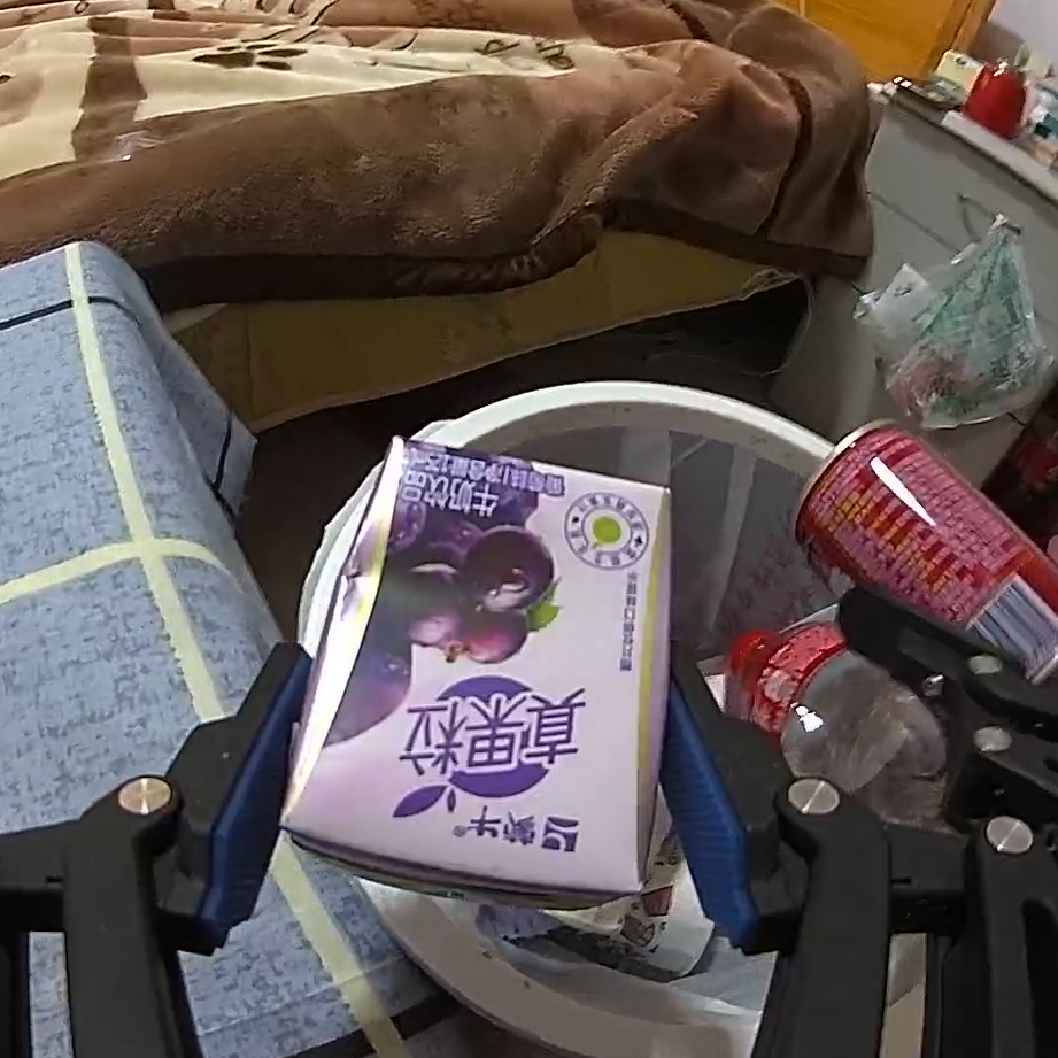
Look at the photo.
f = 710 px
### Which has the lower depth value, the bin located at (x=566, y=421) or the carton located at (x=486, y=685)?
carton

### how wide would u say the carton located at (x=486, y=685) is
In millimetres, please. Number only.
53

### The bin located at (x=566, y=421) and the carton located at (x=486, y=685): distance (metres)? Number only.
0.182

